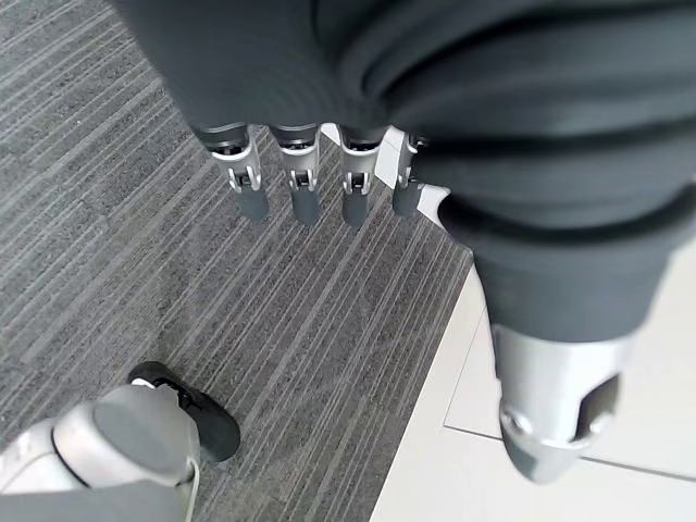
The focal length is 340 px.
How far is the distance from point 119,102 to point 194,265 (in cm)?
29.2

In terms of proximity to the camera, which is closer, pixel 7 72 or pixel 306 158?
pixel 306 158

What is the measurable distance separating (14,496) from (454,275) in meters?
0.73

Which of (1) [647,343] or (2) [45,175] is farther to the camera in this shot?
(2) [45,175]

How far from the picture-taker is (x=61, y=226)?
1.594 feet

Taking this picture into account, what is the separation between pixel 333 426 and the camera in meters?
0.59

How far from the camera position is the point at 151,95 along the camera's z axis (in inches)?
22.59

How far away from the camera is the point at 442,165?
6.2 centimetres

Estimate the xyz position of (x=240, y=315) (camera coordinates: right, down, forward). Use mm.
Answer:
(-187, 58, 563)

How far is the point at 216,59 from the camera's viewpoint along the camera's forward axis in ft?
0.21

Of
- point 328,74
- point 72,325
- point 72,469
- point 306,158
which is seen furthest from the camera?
point 72,325

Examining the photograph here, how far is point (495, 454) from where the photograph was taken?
43.8cm

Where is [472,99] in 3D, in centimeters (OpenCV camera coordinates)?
(1.7, -2.6, 5.0)

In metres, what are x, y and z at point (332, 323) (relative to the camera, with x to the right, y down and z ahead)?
(-0.040, 0.079, 0.624)

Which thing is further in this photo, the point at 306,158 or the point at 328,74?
the point at 306,158

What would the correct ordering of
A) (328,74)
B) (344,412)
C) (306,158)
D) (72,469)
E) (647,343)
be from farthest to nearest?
(344,412) > (647,343) > (72,469) > (306,158) > (328,74)

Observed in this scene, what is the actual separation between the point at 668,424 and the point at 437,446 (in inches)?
11.89

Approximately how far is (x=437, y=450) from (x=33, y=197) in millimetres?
698

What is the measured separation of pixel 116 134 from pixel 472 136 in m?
0.66

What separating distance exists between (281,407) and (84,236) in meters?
0.39

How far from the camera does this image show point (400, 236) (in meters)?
0.73

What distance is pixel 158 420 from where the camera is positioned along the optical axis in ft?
0.89

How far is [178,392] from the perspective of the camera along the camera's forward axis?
477 mm
